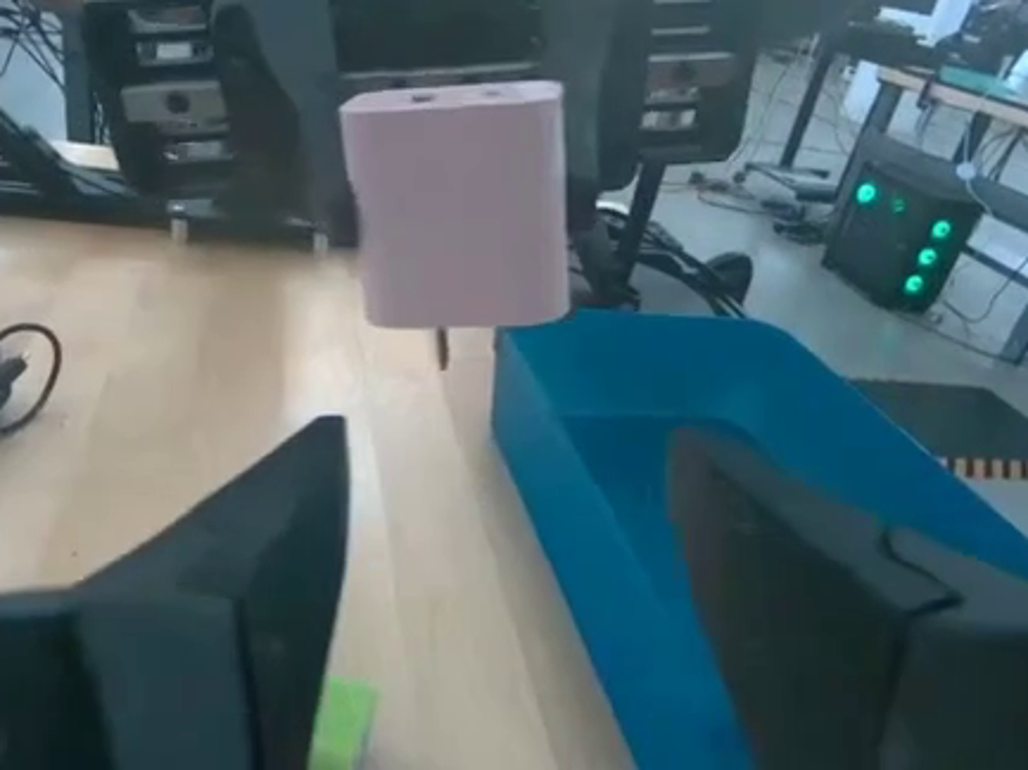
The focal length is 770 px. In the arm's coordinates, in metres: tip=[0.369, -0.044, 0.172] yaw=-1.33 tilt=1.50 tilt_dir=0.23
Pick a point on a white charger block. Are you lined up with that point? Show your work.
White charger block: at (454, 148)
Going straight down, the gripper lands: below the picture
Offset right in the picture ≈ -0.018 m
Offset up in the picture ≈ 0.049 m
Picture right, in the arm's axes = (cos(yaw), sin(yaw)) = (cos(-1.33), sin(-1.33)) = (0.238, -0.971)
Picture up, in the arm's axes = (-sin(yaw), cos(yaw)) = (0.971, 0.238)
Move = offset right × picture right + offset up × picture up = -0.018 × (0.238, -0.971) + 0.049 × (0.971, 0.238) = (0.043, 0.029) m
Goal = tip + move = (0.369, -0.044) + (0.043, 0.029) = (0.412, -0.015) m
Length of the move = √(0.043² + 0.029²) = 0.052 m
Lined up (within 0.02 m)? 0.052 ≥ 0.02, so no
